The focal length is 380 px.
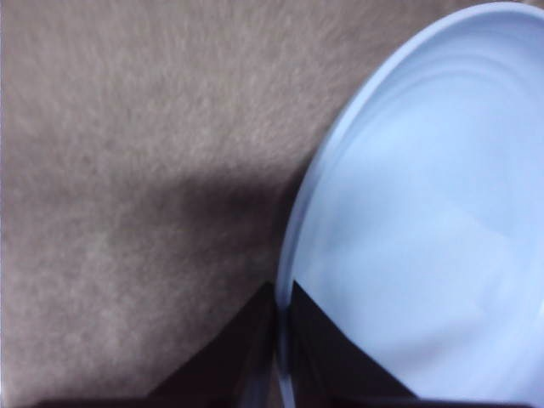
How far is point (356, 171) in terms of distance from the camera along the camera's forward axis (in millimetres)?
139

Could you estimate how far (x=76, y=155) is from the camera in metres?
0.118

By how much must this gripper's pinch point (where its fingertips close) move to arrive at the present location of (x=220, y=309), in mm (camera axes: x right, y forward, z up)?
(-22, 17, -9)

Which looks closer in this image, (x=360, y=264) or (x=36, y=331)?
(x=36, y=331)

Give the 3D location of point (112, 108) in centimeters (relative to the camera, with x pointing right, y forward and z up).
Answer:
(-5.2, 12.2, 3.0)

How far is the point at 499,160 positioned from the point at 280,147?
9.7cm

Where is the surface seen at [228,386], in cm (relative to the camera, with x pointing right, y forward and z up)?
(-0.9, 6.9, -3.3)

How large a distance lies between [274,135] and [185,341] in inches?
3.21

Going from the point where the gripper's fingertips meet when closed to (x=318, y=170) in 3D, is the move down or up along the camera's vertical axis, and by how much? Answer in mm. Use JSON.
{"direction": "up", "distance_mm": 39}

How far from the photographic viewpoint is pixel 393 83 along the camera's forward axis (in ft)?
0.434

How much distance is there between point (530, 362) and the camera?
0.608 feet

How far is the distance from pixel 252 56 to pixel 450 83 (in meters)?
0.075

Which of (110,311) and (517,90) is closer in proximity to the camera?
(110,311)

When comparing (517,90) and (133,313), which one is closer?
(133,313)

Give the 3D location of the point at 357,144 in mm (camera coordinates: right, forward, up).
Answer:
(28, 136, 21)

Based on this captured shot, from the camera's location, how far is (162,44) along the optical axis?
128 millimetres

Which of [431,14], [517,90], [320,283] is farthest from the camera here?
[431,14]

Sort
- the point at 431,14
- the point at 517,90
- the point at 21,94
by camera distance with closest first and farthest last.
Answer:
the point at 21,94
the point at 517,90
the point at 431,14

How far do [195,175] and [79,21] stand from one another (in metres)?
0.057

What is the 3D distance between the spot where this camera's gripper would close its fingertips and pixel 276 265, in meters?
0.027

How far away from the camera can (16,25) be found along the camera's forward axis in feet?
0.359

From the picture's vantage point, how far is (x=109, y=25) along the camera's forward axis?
0.391 ft

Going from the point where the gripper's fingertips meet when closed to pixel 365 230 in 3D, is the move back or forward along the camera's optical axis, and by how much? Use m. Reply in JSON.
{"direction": "forward", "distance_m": 0.022}

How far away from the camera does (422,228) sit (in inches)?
6.19

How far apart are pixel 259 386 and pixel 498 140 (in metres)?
0.142

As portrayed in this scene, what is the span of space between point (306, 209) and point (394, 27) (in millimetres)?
110

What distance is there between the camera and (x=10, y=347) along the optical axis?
11.2 cm
